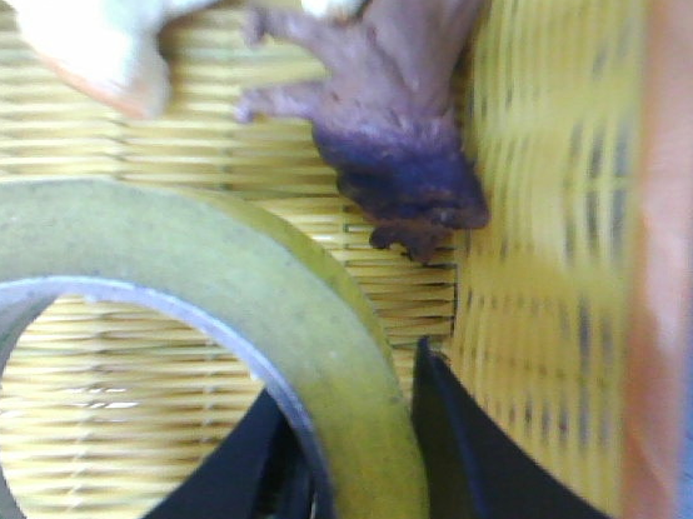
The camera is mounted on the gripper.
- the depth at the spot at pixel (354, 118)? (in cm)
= 16.5
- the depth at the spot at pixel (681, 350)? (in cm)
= 13.5
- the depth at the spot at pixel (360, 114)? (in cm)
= 16.4
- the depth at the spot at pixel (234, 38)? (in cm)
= 19.2
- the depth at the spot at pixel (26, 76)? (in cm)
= 19.5
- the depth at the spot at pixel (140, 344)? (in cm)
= 19.9
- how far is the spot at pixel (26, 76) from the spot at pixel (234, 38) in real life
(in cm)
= 6.7
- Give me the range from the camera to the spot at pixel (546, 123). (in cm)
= 15.9
